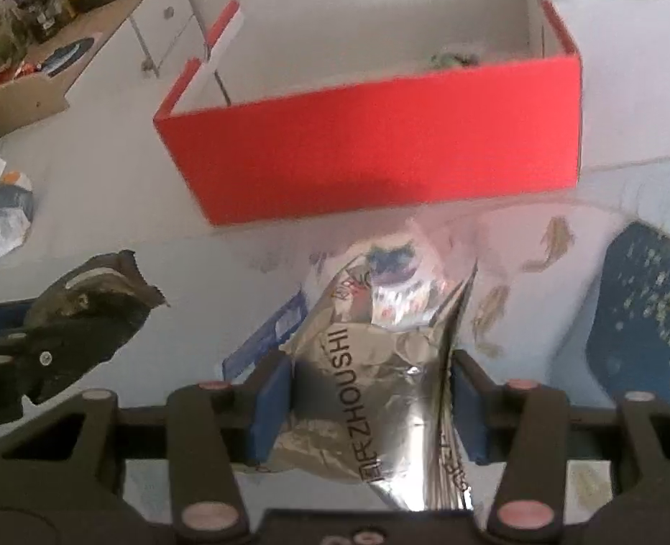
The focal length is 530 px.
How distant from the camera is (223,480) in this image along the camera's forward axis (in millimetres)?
67

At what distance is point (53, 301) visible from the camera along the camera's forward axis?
0.635 feet

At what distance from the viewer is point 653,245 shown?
298 mm

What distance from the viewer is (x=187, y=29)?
110.9cm

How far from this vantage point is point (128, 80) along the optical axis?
0.869 m

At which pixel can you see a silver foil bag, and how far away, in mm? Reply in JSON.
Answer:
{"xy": [375, 393], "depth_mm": 127}

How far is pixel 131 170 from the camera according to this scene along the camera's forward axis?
1.694 feet

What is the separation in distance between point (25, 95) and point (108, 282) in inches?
25.82

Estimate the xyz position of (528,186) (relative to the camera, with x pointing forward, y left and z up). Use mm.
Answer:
(347, -132, 58)

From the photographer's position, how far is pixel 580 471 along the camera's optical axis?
0.231 metres

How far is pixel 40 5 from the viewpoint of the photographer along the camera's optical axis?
88.9 centimetres

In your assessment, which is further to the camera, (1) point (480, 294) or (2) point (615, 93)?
(2) point (615, 93)

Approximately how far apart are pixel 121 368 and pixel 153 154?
255 millimetres

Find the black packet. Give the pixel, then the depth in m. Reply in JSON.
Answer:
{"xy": [102, 299], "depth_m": 0.197}

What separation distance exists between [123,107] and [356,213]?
1.338ft

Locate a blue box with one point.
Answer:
[267,343]

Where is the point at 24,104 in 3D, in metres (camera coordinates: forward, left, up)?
(0.681, 0.474, 0.243)

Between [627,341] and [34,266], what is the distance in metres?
0.498

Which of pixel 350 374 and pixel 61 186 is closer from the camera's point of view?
pixel 350 374

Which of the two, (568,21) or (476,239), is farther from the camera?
(568,21)
